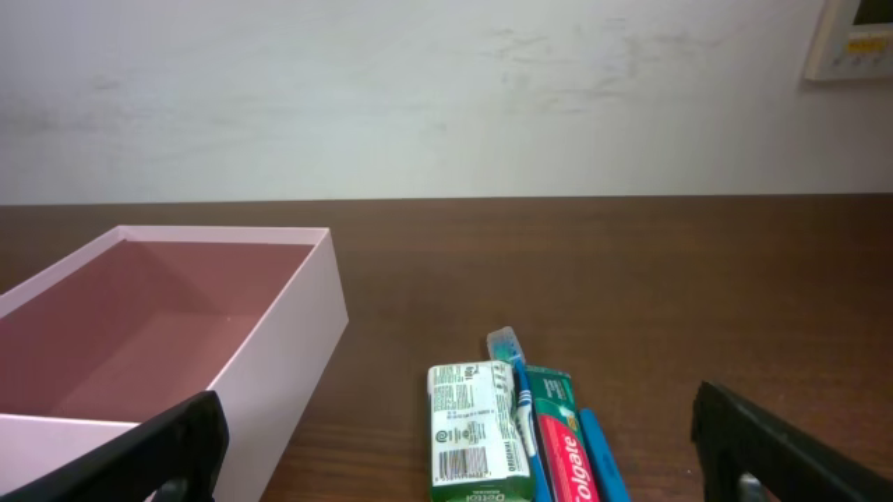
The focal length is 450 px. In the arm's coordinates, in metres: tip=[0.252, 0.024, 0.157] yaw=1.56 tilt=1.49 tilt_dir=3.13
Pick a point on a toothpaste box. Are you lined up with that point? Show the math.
Toothpaste box: at (565, 453)
Spot straight below the gripper: below the image
Gap right in the image ≈ 0.062 m
Gap up in the image ≈ 0.102 m
Image right, in the arm's axes = (cos(yaw), sin(yaw)) = (cos(1.56), sin(1.56)) = (0.011, 1.000)
Image up, in the arm's axes = (-sin(yaw), cos(yaw)) = (-1.000, 0.011)
Move = gap right × image right + gap up × image up = 0.062 × (0.011, 1.000) + 0.102 × (-1.000, 0.011) = (-0.101, 0.063) m
Target = tip + move = (0.252, 0.024) + (-0.101, 0.063) = (0.151, 0.087) m
Distance to move = √((-0.101)² + 0.063²) = 0.119 m
Lined up (within 0.02 m)? 0.119 ≥ 0.02, so no
